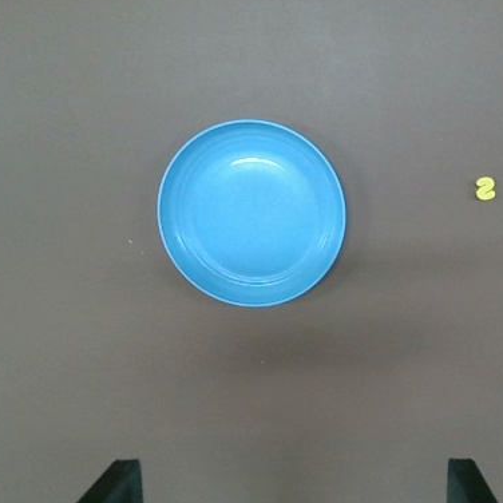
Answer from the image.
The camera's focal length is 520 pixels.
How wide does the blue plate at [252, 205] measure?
19.6 centimetres
